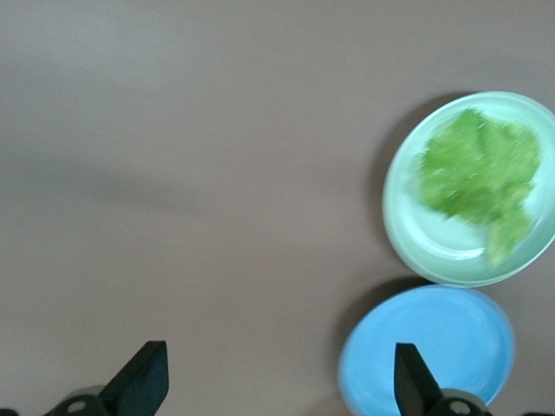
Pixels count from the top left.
Moving the gripper 10cm ahead, are its fingertips left short of the mint green plate located at 442,248? Format: JSON
Answer:
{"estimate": true}
Can you tell me which way the gripper should slide sideways to avoid the mint green plate located at 442,248? Format: JSON
Answer:
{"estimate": "left"}
What should the robot do to move the crinkled green lettuce located at 479,165 to where the mint green plate located at 442,248 is? Give the distances along the camera's left/right, up/down and forward/back. Give it in cm. No need to be exact. Positive means left and up and forward. Format: JSON
Answer:
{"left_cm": 3, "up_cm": -9, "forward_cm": 3}
